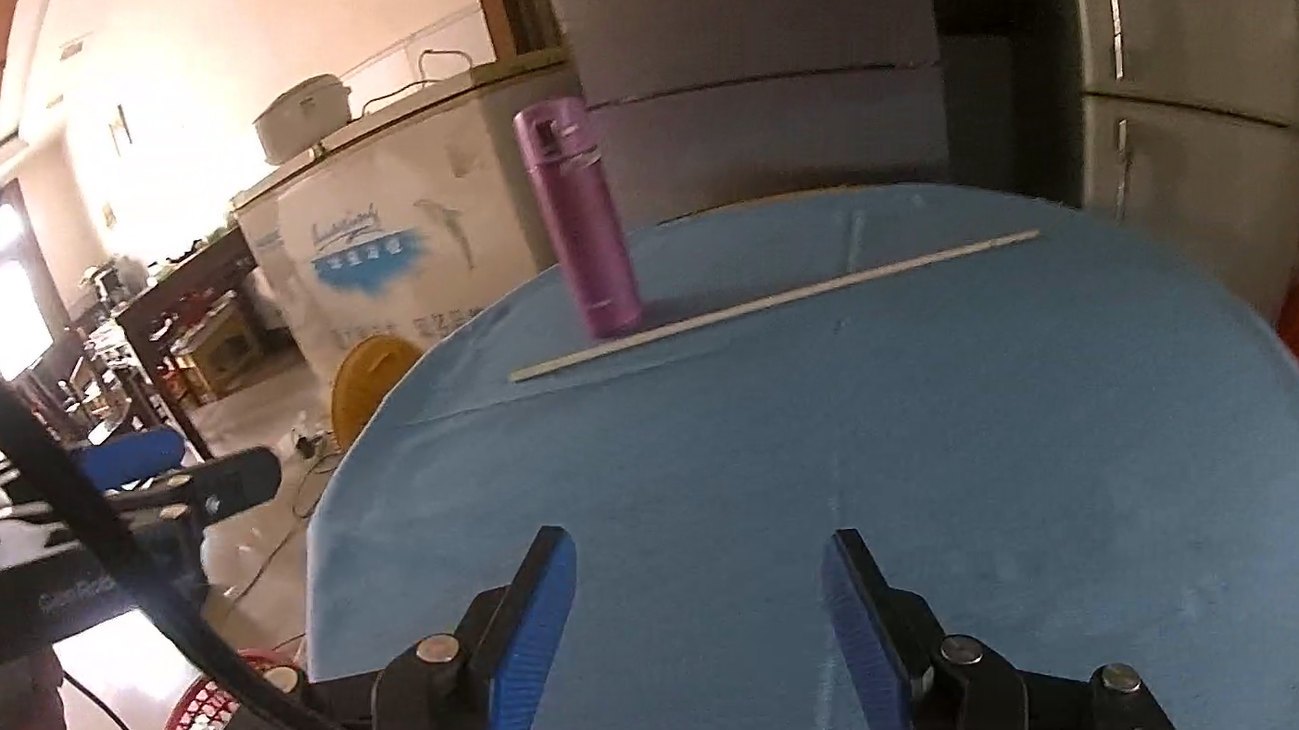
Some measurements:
Suppose a sheet of paper hides the photo's right half. Would most of the blue cloth located at column 914, row 440 be hidden?
Yes
To get the blue cloth located at column 914, row 440 out of the picture by the longest sideways route, do I slide it right or left?
Left
